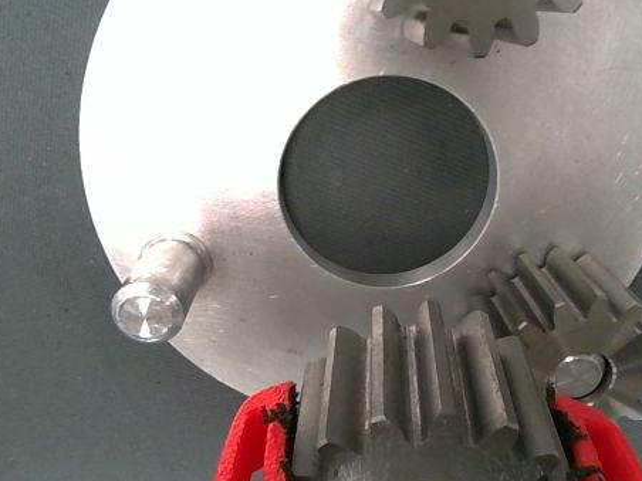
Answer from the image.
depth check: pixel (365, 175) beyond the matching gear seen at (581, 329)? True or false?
True.

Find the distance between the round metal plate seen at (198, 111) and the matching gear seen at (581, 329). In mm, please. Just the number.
94

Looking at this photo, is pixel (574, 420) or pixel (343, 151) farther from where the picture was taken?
pixel (343, 151)

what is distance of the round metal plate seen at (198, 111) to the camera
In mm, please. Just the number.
124

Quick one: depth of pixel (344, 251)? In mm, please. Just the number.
143

